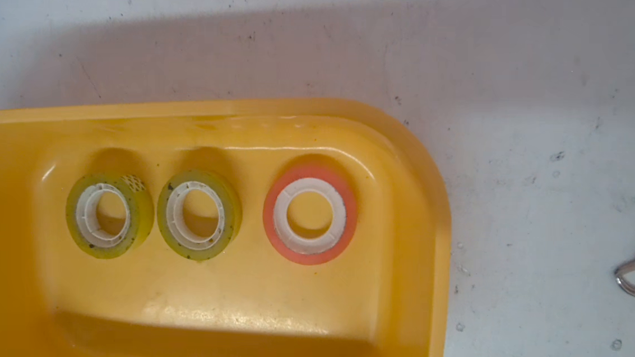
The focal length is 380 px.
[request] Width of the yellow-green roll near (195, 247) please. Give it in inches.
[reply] 1.9 in
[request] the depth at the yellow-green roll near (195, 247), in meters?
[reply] 0.215 m
